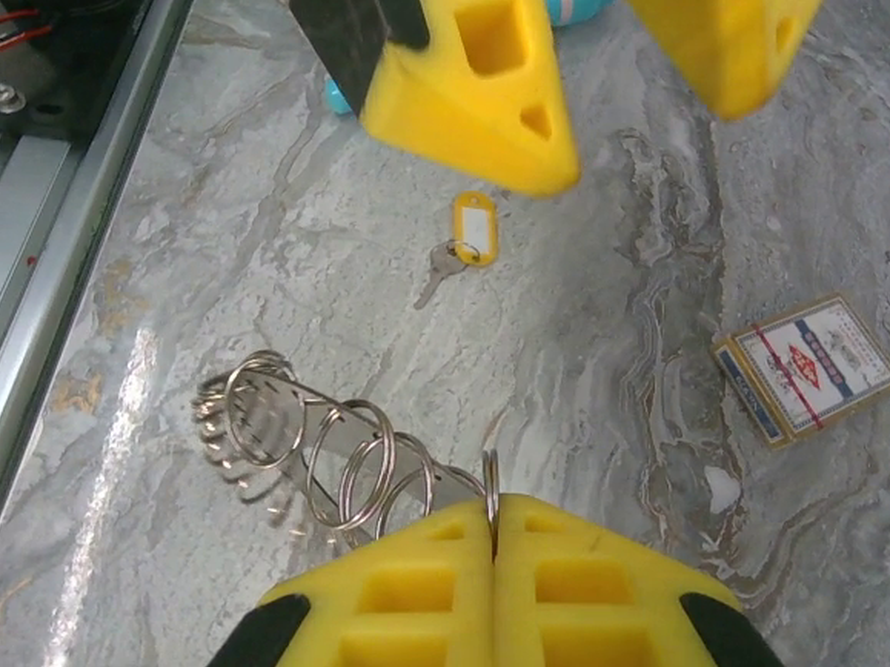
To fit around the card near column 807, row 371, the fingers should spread 0.06 m.
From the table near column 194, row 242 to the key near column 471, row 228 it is 0.13 m.
